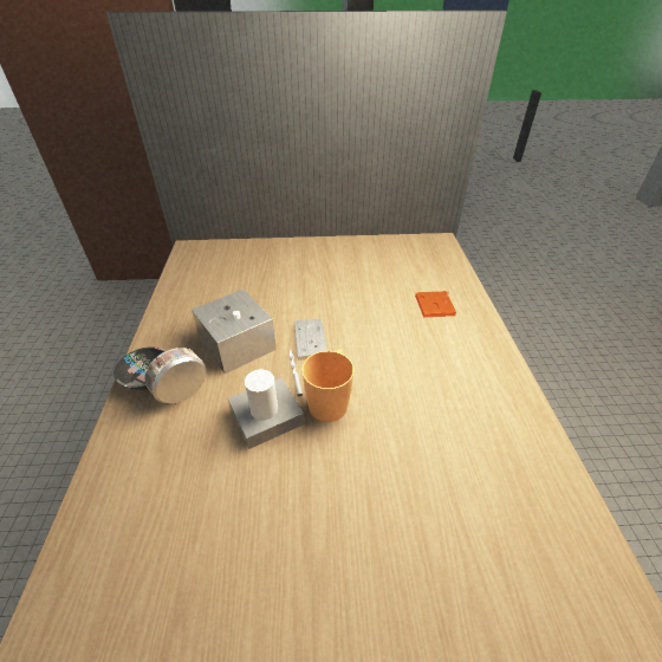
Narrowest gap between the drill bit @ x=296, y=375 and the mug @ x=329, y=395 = 1.5 cm
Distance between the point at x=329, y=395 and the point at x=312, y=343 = 18.0 cm
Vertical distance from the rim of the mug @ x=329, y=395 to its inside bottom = 7.7 cm
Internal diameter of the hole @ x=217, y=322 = 2.9 cm
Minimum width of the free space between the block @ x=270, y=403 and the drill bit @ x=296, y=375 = 1.3 cm
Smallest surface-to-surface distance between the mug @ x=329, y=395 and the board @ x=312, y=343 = 5.4 cm
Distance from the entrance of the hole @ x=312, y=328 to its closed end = 0.8 cm
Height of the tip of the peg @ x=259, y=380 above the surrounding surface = 6.3 cm
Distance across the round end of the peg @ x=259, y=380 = 4.0 cm
